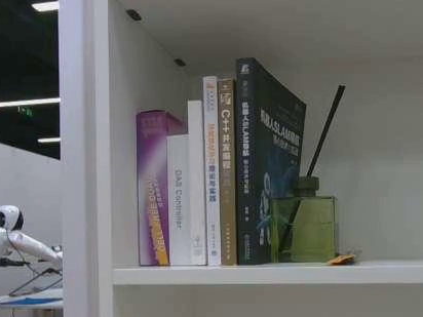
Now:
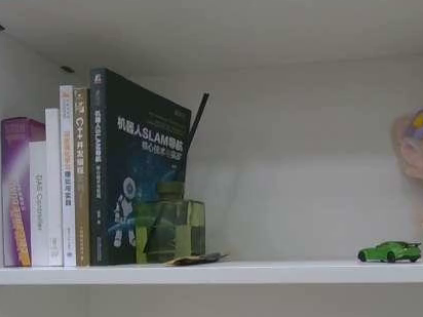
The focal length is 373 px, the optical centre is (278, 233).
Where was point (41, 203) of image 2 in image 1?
[181, 199]
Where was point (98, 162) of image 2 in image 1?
[245, 156]
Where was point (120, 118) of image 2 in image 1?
[262, 110]
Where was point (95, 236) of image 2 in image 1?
[243, 234]
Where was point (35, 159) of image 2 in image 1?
[174, 153]
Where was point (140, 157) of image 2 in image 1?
[272, 151]
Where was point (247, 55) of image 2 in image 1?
[375, 47]
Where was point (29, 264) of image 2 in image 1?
[167, 263]
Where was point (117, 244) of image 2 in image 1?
[261, 242]
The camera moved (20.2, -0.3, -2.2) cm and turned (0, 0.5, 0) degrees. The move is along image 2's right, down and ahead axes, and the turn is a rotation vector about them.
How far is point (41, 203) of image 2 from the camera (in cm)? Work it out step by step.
Same point in image 1: (181, 199)
Lens distortion: small
Without the rotation = (181, 199) rotated by (0, -0.5, 0) degrees = (178, 199)
Disparity in x = 178 - 41 = 137 px
Pixels from centre = 178 - 278 = -100 px
Depth = (focal length × move right - pixels from centre × move ahead) / disparity = (373 × 20.2 - (-100) × (-2.2)) / 137 = (7534.6 - 220) / 137 = 7314.6 / 137 = 53.4 cm
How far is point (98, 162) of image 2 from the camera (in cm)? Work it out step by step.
Same point in image 1: (245, 156)
Lens distortion: small
Without the rotation = (245, 156) rotated by (0, -0.5, 0) degrees = (242, 156)
Disparity in x = 242 - 98 = 144 px
Pixels from centre = 242 - 278 = -36 px
Depth = (focal length × move right - pixels from centre × move ahead) / disparity = (373 × 20.2 - (-36) × (-2.2)) / 144 = (7534.6 - 79.2) / 144 = 7455.4 / 144 = 51.8 cm
